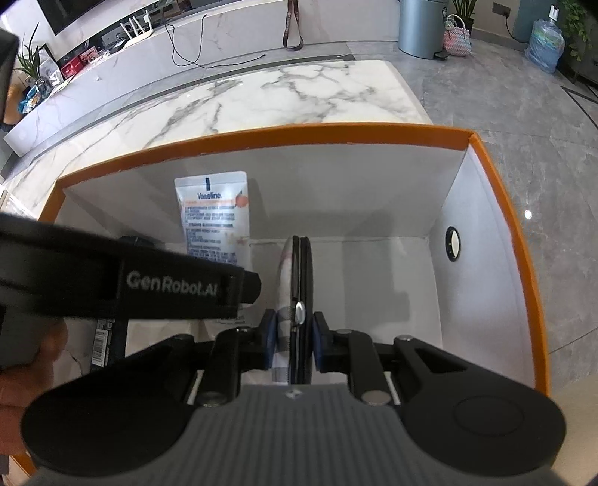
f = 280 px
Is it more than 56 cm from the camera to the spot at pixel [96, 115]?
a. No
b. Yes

b

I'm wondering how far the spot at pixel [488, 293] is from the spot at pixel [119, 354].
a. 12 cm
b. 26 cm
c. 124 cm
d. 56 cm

b

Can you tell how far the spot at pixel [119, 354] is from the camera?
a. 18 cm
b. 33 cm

a

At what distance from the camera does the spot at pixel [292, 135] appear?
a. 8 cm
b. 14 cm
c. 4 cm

b

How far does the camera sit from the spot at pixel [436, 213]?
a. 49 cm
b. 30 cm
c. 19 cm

c

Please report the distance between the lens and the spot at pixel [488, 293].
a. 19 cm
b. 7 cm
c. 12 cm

c

